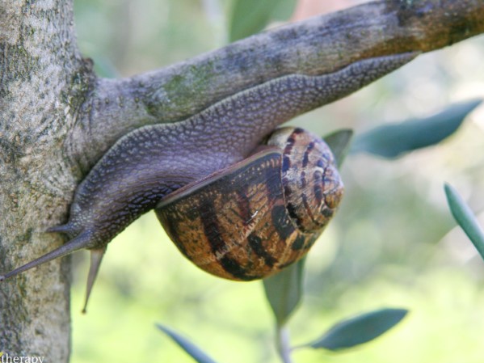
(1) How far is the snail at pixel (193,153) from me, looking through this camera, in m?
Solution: 0.157
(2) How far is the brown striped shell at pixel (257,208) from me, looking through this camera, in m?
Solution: 0.150
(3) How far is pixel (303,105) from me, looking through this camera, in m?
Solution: 0.159
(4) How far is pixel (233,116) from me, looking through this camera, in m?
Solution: 0.157
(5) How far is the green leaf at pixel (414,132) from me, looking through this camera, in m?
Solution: 0.175
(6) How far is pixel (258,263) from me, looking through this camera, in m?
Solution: 0.154
